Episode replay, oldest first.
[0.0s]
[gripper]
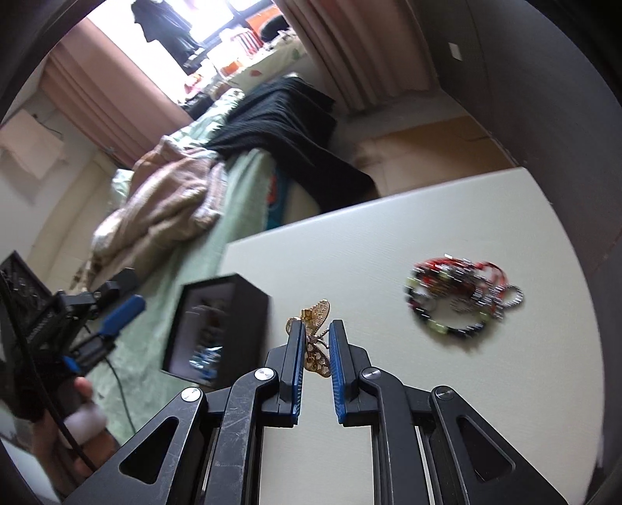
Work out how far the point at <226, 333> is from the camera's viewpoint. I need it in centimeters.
19.8 centimeters
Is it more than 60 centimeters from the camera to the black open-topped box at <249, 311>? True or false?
False
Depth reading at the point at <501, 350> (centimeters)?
13.2 centimeters
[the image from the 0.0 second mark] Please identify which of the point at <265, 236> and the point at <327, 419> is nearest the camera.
The point at <327, 419>
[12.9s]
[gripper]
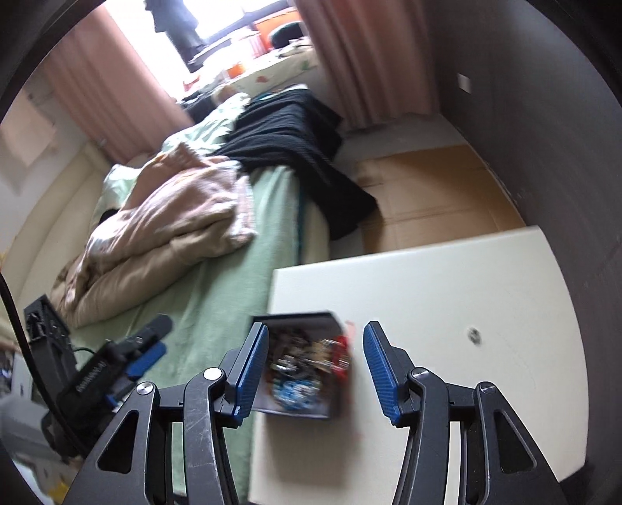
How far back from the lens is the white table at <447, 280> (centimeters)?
27.6 centimeters
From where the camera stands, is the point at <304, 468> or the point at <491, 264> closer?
The point at <304, 468>
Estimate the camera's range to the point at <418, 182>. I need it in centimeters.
98.2 centimeters
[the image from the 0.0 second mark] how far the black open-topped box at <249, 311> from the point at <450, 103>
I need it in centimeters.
149.8 centimeters
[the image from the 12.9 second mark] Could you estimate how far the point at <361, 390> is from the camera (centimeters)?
24.7 centimeters
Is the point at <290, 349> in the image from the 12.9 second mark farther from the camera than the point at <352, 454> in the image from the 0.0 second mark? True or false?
True
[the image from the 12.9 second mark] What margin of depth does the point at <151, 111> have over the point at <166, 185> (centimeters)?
66.5 centimeters
